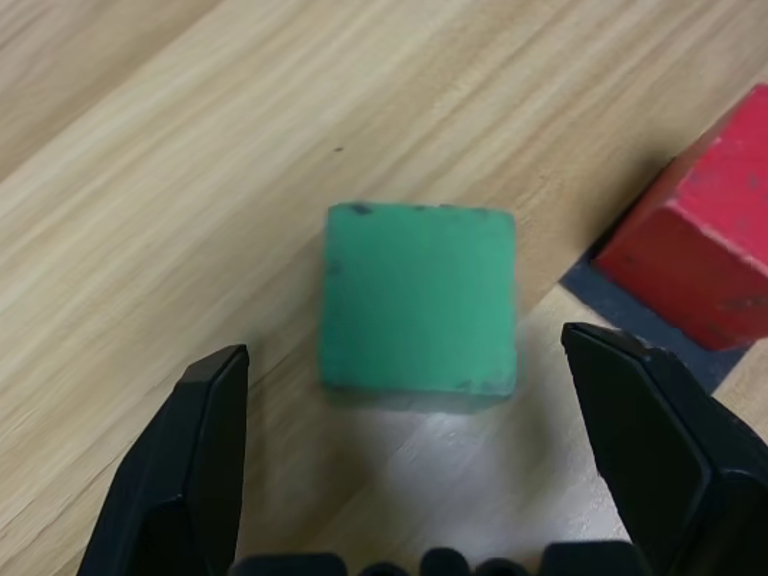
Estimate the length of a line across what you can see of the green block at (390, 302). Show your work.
Physical size ≈ 4.0 cm
Edge pixels: (321, 299), (515, 310)
Size in the image = √((515 - 321)² + (310 - 299)²) = 194 px
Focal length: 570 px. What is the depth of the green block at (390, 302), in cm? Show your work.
Distance from the camera = focal length × physical size / size in the image = 570 × 4.0 / 194 = 11.8 cm
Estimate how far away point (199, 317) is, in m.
0.16
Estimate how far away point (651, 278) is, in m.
0.14
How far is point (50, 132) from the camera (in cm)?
17.2
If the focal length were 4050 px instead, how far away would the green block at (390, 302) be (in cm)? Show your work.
Distance from the camera = focal length × physical size / size in the image = 4050 × 4.0 / 194 = 83.5 cm
